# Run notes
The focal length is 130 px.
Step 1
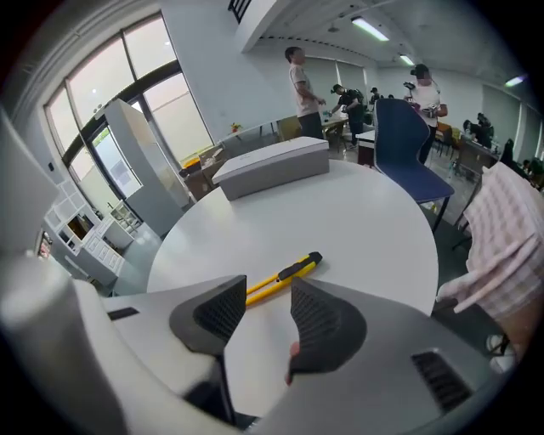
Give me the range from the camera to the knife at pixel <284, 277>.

About 11.4 cm.

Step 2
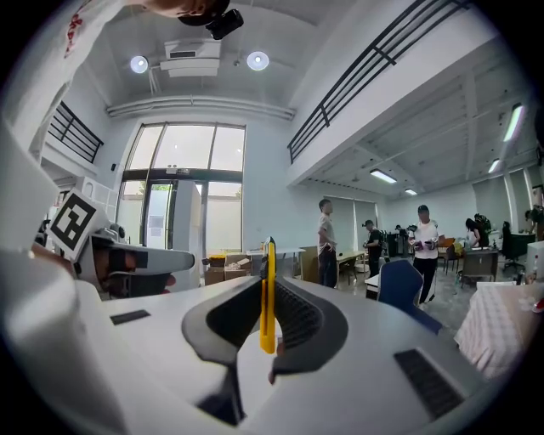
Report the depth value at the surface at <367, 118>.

About 110.6 cm.

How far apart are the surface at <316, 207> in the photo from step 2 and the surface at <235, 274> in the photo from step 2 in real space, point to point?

About 270.9 cm.

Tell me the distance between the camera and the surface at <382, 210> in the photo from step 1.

About 14.6 cm.

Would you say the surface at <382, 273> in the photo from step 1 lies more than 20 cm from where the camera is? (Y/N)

N.

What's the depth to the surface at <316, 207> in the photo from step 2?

About 352.6 cm.

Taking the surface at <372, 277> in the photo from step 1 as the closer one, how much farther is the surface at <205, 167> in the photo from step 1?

About 174.6 cm.

